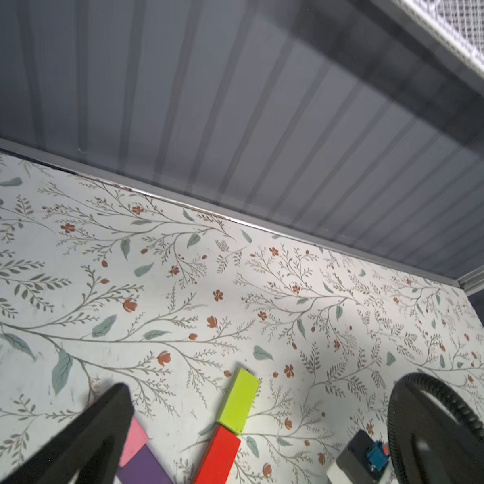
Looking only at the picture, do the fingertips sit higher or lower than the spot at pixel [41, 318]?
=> lower
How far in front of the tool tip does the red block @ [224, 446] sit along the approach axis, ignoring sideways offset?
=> 0.101 metres
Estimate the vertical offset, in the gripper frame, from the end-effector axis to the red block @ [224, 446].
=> 0.220 metres down
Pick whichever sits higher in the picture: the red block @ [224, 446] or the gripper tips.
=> the gripper tips
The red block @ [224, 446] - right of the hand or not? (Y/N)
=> N
